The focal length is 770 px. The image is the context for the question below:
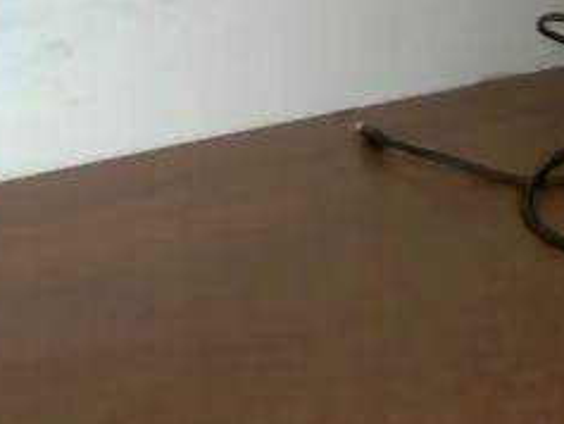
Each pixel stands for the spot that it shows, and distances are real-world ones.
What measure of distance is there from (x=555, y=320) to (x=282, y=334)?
0.128m

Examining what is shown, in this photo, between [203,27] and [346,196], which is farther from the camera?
[203,27]

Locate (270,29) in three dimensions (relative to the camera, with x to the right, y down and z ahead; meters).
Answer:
(-0.011, -0.139, 0.602)

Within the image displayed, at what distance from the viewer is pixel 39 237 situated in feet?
1.719

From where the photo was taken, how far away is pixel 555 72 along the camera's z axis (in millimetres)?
646

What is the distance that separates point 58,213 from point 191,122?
0.137m

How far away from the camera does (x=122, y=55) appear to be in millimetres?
589

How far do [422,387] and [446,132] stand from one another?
0.266 m

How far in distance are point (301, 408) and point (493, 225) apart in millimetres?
179

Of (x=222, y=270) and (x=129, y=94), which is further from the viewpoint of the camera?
(x=129, y=94)

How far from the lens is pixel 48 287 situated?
18.33 inches

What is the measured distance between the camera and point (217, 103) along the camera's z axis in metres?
0.622

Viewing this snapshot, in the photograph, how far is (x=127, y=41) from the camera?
585 mm

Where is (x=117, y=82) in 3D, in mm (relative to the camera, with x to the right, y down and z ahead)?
(-130, -102, 599)

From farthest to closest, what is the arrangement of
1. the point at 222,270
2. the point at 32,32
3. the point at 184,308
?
the point at 32,32, the point at 222,270, the point at 184,308

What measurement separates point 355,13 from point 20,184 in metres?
0.295

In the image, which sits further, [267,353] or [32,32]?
[32,32]

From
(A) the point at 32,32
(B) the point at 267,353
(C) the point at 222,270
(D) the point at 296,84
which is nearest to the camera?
(B) the point at 267,353

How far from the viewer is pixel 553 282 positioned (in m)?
0.413

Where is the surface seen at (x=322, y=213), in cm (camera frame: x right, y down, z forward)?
(2.3, 0.1, 50.3)

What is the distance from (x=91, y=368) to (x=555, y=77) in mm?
432

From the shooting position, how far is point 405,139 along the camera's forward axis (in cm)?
58.2

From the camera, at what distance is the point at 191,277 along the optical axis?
1.501 feet
